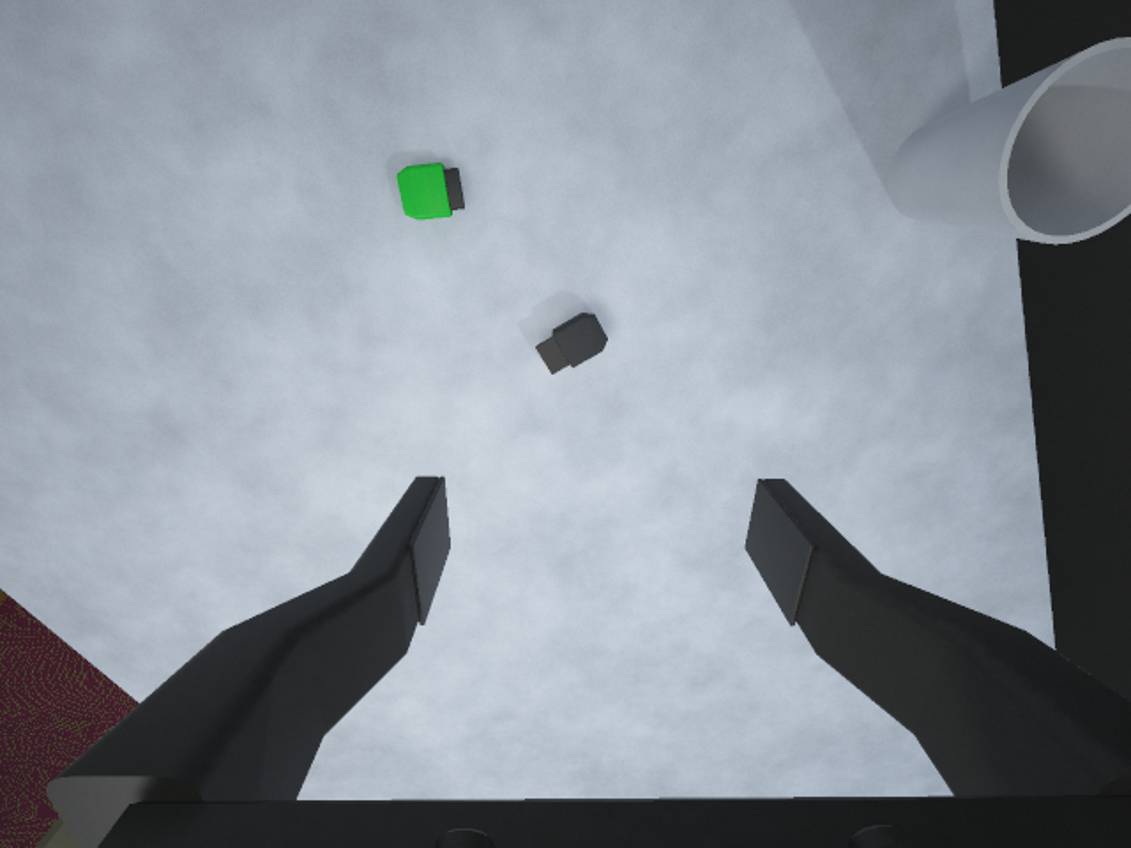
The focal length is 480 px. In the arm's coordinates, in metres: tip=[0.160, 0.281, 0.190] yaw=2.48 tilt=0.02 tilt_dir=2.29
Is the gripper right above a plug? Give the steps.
Plug: pixel (573, 343)
Where the gripper would land: (569, 339)
Gap right in the image: about 0.002 m
Gap up in the image: about -0.002 m
Image right, in the arm's axes = (cos(yaw), sin(yaw)) = (cos(2.48), sin(2.48)) = (-0.789, 0.614)
Image up, in the arm's axes = (-sin(yaw), cos(yaw)) = (-0.614, -0.789)
Move = gap right * image right + gap up * image up = 0.002 * (-0.789, 0.614) + (-0.002) * (-0.614, -0.789) = (0.000, 0.003) m
Target = tip + move = (0.160, 0.281) + (0.000, 0.003) = (0.160, 0.284) m
Distance to move = sqrt(0.000^2 + 0.003^2) = 0.003 m
Lined up (within 0.02 m)? 0.003 < 0.02, so yes
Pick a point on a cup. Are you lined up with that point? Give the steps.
Cup: pixel (1048, 159)
Where the gripper would land: (569, 339)
Gap right in the image: about 0.214 m
Gap up in the image: about 0.089 m
Image right, in the arm's axes = (cos(yaw), sin(yaw)) = (cos(2.48), sin(2.48)) = (-0.789, 0.614)
Image up, in the arm's axes = (-sin(yaw), cos(yaw)) = (-0.614, -0.789)
Move = gap right * image right + gap up * image up = 0.214 * (-0.789, 0.614) + 0.089 * (-0.614, -0.789) = (-0.223, 0.061) m
Target = tip + move = (0.160, 0.281) + (-0.223, 0.061) = (-0.063, 0.342) m
Distance to move = sqrt((-0.223)^2 + 0.061^2) = 0.231 m
Lined up (within 0.02 m)? 0.231 >= 0.02, so no
